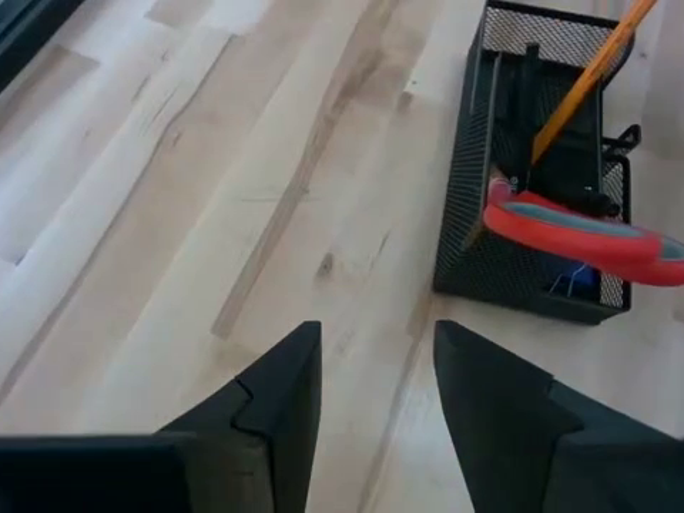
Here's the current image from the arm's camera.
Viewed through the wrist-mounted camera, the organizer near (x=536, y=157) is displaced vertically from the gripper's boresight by 2.1 cm up.
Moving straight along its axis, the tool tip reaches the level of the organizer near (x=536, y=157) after 17.2 cm.
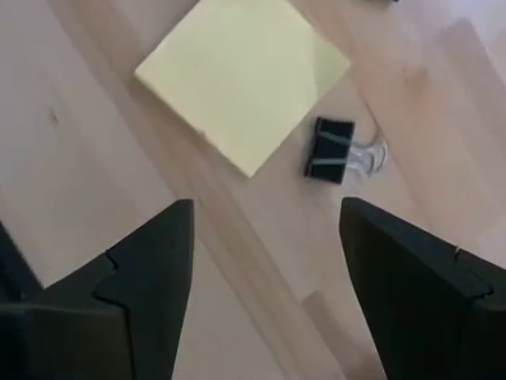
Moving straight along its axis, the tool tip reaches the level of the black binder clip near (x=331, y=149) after 10.6 cm.
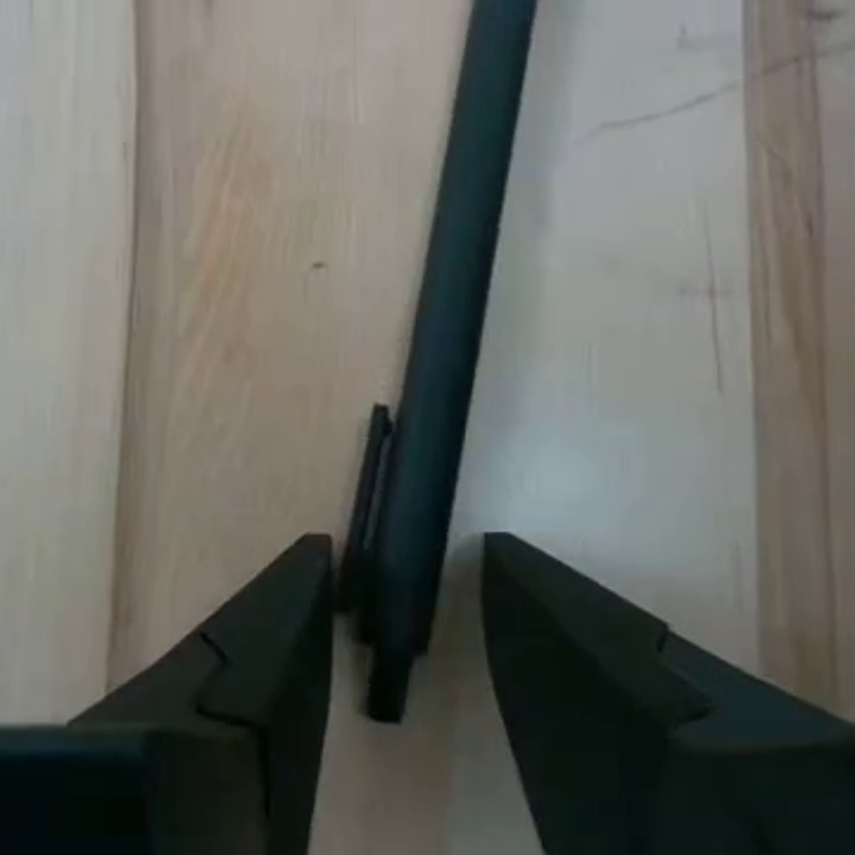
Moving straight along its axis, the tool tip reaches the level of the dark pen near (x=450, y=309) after 1.2 cm.
